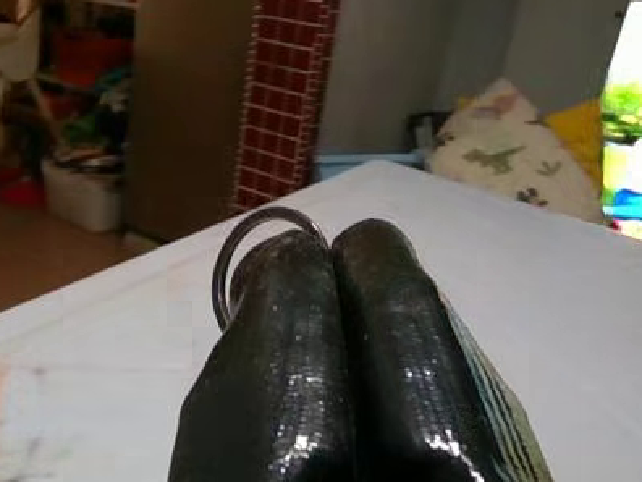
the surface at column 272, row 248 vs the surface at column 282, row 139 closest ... the surface at column 272, row 248
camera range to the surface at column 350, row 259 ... 88mm
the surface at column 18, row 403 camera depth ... 326mm
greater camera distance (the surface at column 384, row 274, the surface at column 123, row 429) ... the surface at column 123, row 429
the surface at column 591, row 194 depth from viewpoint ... 1214mm
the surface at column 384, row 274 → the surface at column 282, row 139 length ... 1380mm
